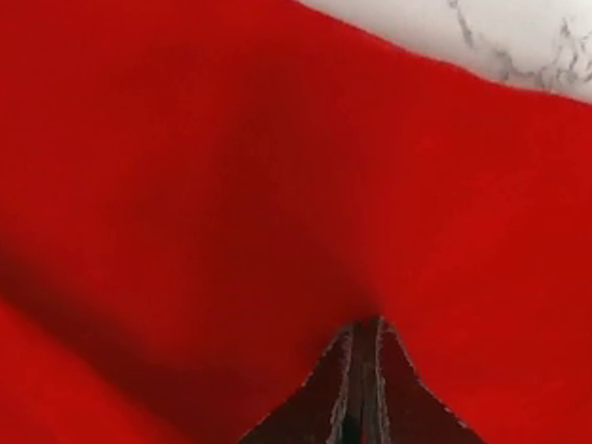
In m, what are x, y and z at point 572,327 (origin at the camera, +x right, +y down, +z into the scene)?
(0.059, 0.022, 0.153)

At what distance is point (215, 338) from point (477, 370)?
54 millimetres

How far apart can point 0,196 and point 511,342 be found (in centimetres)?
10.2

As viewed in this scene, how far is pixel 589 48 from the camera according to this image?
0.481ft

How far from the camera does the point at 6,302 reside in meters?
0.138

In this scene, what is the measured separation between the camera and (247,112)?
13.5cm

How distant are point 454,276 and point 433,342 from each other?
0.014 m

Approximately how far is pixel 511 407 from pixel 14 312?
101mm

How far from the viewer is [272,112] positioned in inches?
5.32

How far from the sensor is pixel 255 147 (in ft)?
0.447

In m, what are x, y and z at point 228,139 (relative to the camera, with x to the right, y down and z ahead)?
(-0.012, -0.015, 0.136)

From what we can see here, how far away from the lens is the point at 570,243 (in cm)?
14.8

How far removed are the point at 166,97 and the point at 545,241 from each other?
3.11 inches

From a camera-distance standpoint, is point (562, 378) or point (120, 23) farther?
point (562, 378)

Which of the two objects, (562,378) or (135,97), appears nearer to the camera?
(135,97)

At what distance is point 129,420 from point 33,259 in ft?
0.116

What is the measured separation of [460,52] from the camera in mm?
143

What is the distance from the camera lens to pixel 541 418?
0.514 feet

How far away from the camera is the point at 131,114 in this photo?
134 mm

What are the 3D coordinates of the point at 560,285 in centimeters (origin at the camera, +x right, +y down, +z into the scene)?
(5.5, 1.3, 15.0)
